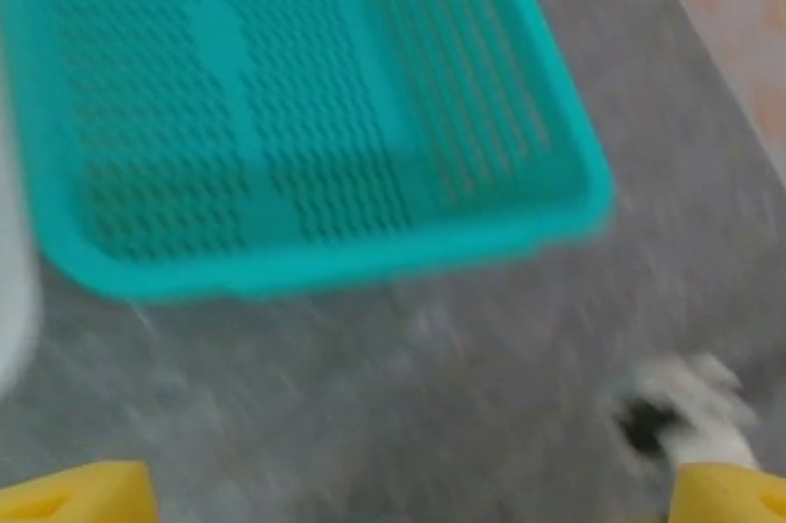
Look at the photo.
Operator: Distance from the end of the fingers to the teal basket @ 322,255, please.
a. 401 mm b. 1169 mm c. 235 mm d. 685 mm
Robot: c. 235 mm
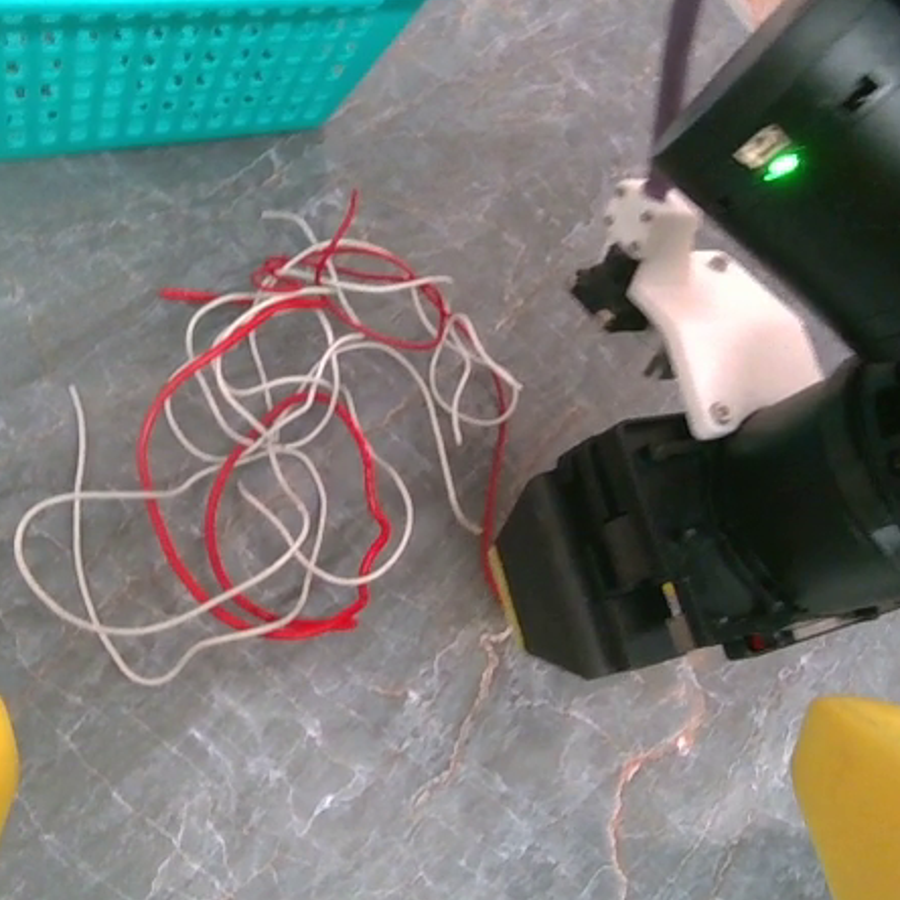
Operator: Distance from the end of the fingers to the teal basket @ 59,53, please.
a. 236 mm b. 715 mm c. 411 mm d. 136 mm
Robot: a. 236 mm
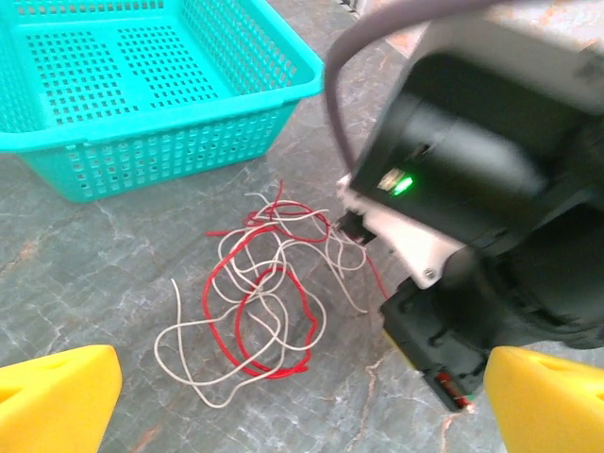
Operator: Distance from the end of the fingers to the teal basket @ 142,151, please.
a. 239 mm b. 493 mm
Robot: a. 239 mm
